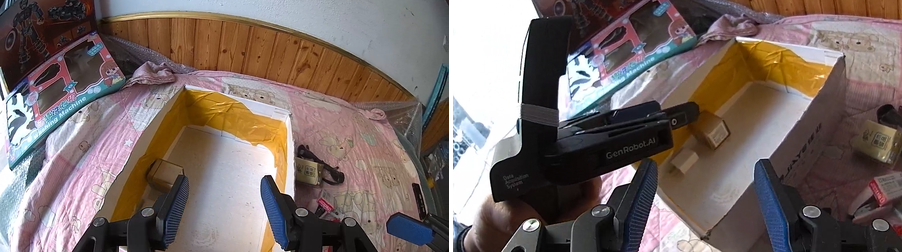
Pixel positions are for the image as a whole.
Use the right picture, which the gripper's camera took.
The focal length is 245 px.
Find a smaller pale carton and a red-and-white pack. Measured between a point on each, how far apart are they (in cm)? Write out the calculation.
Smaller pale carton: pixel (685, 161), depth ≈ 41.8 cm
Red-and-white pack: pixel (889, 185), depth ≈ 22.0 cm
Difference across the image ≈ 25.8 cm
Depth difference = 41.8 - 22.0 = 19.8 cm
Straight-line distance = sqrt(difference across the image^2 + depth difference^2) = sqrt(25.8^2 + 19.8^2) = 32.5 cm
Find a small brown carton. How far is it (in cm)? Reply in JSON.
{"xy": [713, 130], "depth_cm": 41.6}
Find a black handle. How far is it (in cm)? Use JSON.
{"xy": [580, 139], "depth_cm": 13.1}
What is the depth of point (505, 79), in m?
1.635
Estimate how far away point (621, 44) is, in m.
0.773
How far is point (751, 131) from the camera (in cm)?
43.6
